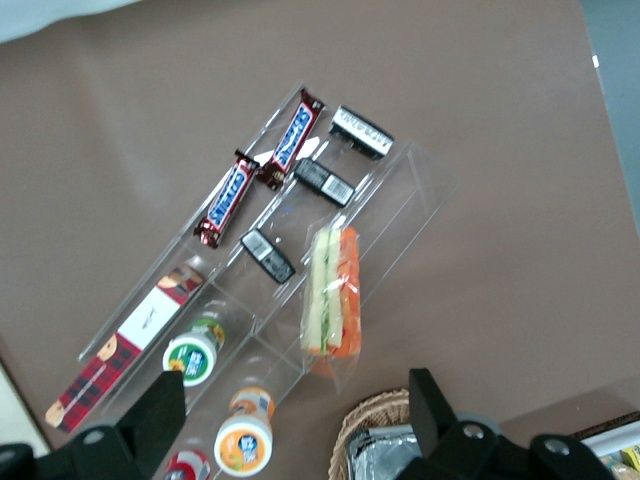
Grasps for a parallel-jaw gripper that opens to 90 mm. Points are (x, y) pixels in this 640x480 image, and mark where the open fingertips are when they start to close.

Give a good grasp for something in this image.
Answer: [[347, 156], [369, 118]]

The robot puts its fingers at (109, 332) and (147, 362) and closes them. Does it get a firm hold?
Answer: Yes

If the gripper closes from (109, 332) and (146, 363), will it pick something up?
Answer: Yes

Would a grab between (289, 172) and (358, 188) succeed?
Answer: Yes

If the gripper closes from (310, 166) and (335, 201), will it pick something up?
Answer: No

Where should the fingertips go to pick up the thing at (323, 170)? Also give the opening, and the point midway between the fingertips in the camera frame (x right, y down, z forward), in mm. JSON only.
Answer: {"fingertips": [[311, 201], [334, 165]], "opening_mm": 52, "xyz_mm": [-2, -69, 471]}

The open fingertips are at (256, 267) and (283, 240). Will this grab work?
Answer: Yes

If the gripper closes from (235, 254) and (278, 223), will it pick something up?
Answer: Yes

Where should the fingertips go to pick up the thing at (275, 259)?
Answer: [[254, 267], [284, 239]]

